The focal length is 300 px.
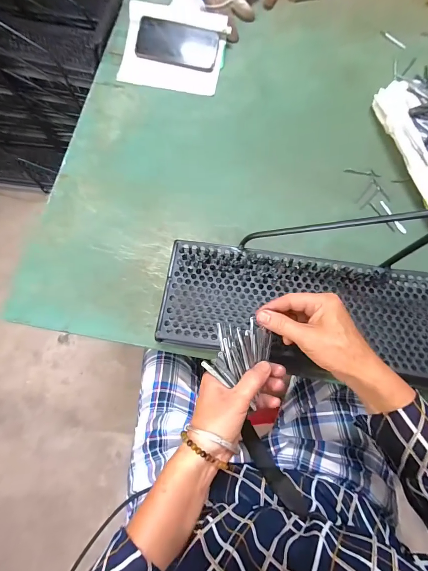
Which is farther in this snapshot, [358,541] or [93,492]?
[93,492]

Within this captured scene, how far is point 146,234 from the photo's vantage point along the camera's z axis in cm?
51.1

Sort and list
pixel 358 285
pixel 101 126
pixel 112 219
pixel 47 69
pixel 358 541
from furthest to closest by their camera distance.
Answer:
pixel 47 69 → pixel 101 126 → pixel 112 219 → pixel 358 285 → pixel 358 541

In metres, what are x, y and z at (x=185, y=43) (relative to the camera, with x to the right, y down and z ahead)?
(-0.058, -0.495, 0.614)

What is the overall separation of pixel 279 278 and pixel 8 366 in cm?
105.5

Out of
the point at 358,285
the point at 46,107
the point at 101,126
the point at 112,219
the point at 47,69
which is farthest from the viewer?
the point at 46,107

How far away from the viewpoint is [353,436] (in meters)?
0.45

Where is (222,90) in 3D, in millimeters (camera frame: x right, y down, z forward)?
(18, -392, 604)

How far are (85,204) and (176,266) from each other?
225mm

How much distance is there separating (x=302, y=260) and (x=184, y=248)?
6.56 inches

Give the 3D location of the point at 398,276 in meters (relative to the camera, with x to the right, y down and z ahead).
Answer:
(0.260, -0.013, 0.422)

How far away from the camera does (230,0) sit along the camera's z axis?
660 mm

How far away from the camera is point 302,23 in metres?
0.66

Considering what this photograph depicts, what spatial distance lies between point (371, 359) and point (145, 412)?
0.37 m

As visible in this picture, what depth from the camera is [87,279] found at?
482mm

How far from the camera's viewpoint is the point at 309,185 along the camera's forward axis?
0.56 m

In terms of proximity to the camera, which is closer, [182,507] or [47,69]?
[182,507]

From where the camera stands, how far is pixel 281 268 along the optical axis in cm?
41.3

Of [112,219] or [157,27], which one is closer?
[112,219]

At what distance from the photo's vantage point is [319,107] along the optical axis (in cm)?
59.5

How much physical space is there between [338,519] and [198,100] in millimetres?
713

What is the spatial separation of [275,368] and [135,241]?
1.016 feet

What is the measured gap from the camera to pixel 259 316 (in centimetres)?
33.9
